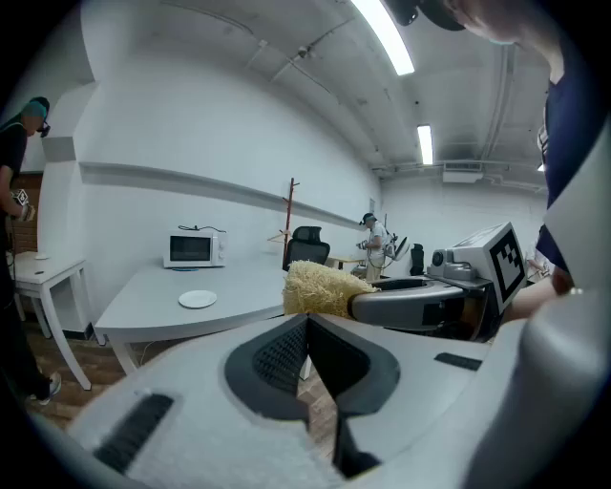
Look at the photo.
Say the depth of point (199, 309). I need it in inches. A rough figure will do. Roughly 17 inches from the viewpoint.
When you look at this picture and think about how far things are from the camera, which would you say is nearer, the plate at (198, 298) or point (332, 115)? The plate at (198, 298), I think.
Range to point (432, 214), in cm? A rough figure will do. 317 centimetres or so.
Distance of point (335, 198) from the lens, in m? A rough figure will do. I'd say 2.44 metres.
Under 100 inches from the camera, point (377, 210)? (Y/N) N.
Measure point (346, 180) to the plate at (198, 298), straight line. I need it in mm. The distance is about 2884 millimetres.
